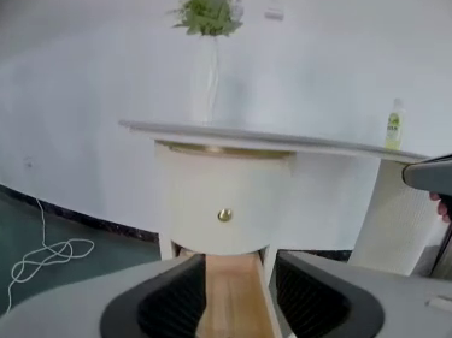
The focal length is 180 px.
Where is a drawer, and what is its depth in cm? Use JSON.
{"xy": [226, 199], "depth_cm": 35.5}
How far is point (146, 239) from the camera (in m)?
1.042
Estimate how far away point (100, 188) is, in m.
0.973
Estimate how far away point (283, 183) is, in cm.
41.1
